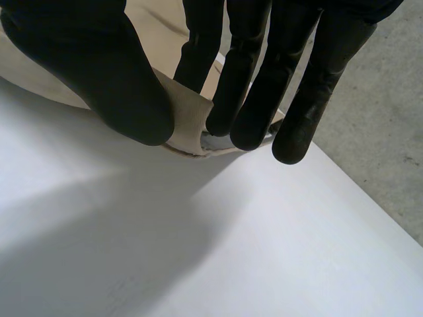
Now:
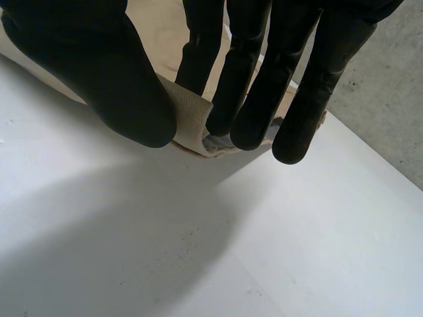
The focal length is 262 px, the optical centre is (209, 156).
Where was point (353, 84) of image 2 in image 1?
hidden
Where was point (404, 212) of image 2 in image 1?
[365, 237]
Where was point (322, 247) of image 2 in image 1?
[277, 287]
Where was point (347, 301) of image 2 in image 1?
out of view
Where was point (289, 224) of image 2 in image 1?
[242, 261]
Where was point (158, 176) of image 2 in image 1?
[90, 214]
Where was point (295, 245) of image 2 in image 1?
[247, 287]
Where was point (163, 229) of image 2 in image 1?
[84, 284]
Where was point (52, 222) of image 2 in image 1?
out of view
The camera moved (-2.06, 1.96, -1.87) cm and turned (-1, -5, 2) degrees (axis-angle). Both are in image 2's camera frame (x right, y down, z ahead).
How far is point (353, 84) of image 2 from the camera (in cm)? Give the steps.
In image 1: hidden, so can't triangulate
Estimated depth ≈ 56.9 cm
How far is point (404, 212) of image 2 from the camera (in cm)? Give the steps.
In image 1: (365, 237)
Lens distortion: small
Corrected for the turn = (365, 237) rotated by (1, 5, -2) degrees = (400, 230)
Shift in y = 230 − 212 = 18 px
Pixels from centre = 230 − 156 = 74 px
Depth = (focal length × move down − pixels from centre × move ahead) ÷ shift = (262 × 1.96 − 74 × (-1.87)) ÷ 18 = (513.52 − (-138.38)) ÷ 18 = 651.9 ÷ 18 = 36.2 cm
